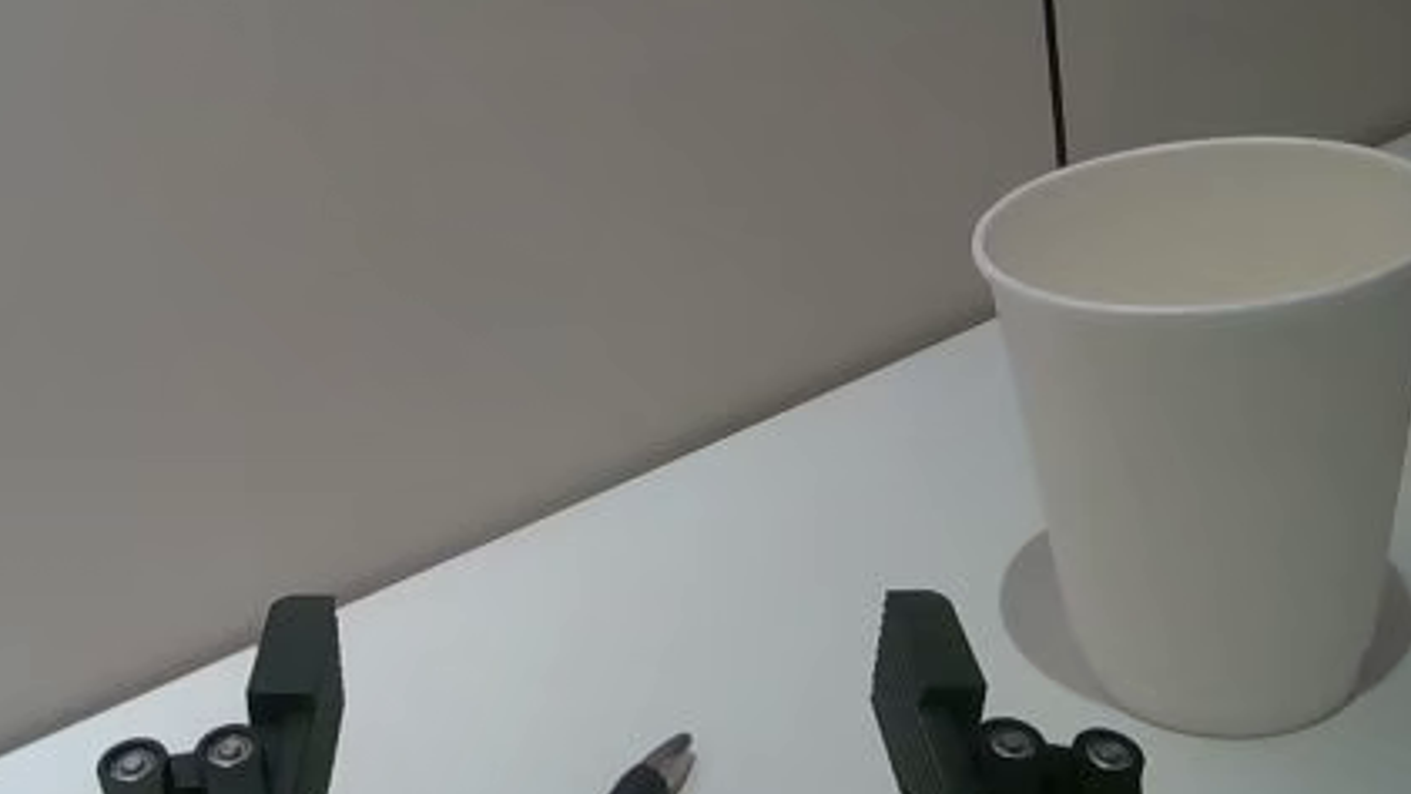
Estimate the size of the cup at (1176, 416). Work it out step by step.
True size ~ 12.9 cm
Edge pixels: (1120, 704), (1231, 139)
Apparent size = sqrt((1231 - 1120)**2 + (704 - 139)**2) = 576 px
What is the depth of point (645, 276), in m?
0.438
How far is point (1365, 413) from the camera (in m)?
0.249
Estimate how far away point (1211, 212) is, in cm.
29.4
